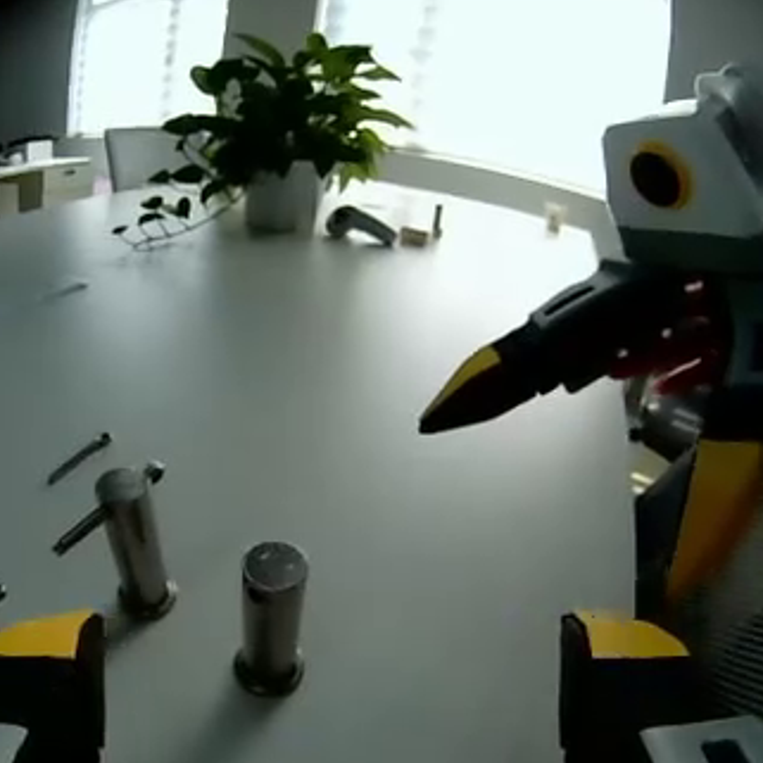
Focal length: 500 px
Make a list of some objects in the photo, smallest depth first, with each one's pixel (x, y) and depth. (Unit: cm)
1. metal cylinder: [269, 661], 15.6 cm
2. metal cylinder: [127, 505], 15.7 cm
3. green potted plant: [281, 127], 72.8 cm

